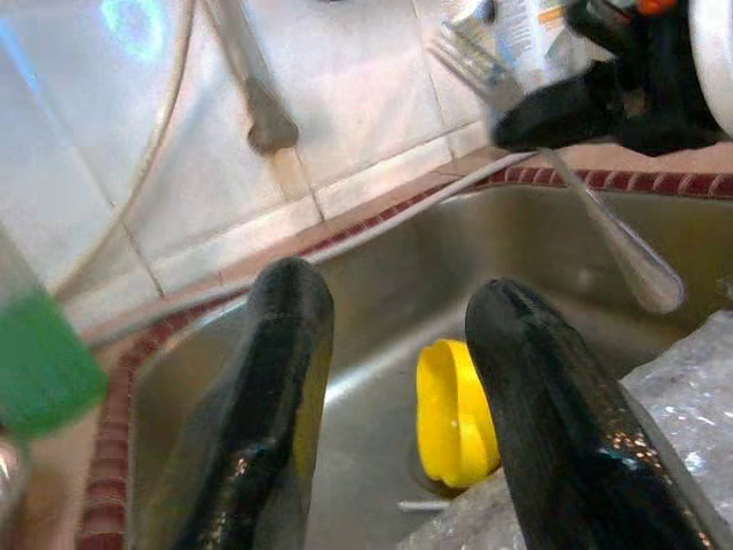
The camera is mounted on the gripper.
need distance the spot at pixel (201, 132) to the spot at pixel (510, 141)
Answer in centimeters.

34.2 centimeters

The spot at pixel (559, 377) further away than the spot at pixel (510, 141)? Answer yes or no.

no

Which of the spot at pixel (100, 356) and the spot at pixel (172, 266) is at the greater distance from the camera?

the spot at pixel (172, 266)

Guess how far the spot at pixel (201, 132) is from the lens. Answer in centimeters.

45.8 centimeters

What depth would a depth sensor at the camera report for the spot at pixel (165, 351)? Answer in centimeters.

38.1 centimeters

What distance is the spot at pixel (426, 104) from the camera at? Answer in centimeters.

56.5 centimeters

